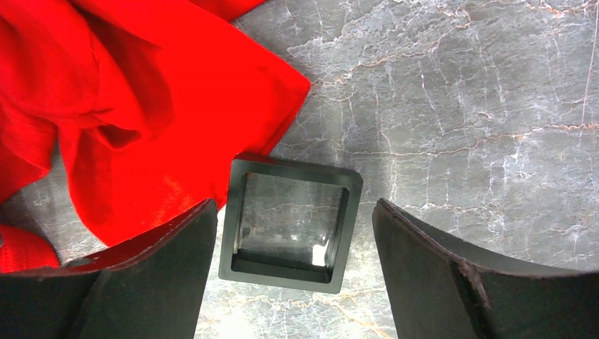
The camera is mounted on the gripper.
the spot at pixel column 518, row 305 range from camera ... 0.052 m
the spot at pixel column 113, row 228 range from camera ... 0.182 m
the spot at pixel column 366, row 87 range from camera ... 0.168 m
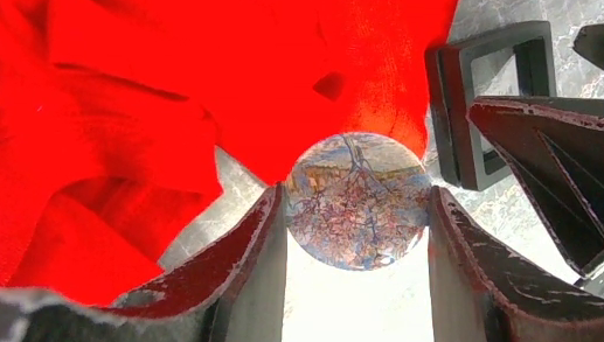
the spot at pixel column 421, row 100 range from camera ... 0.233 m
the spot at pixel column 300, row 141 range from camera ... 0.191 m
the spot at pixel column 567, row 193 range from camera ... 0.176 m
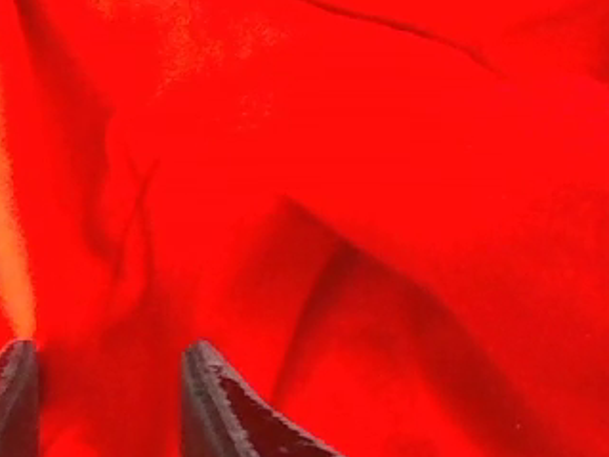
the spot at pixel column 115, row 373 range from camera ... 0.157 m
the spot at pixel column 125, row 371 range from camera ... 0.159 m
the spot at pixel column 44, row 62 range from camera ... 0.159 m
